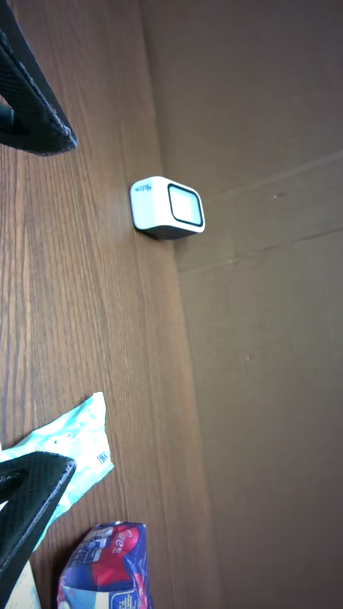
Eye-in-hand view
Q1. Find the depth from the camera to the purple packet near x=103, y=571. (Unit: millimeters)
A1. 227

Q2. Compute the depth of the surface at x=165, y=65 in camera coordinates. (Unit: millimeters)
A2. 759

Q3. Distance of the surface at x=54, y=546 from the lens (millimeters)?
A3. 278

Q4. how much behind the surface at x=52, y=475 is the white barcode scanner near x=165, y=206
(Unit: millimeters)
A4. 435

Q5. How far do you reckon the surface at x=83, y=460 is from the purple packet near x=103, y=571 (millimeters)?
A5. 89

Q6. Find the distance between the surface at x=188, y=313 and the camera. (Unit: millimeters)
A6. 651

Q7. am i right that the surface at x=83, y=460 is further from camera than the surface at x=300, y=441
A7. No

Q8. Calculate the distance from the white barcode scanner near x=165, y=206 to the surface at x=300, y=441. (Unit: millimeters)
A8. 464

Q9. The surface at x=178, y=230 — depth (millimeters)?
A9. 553

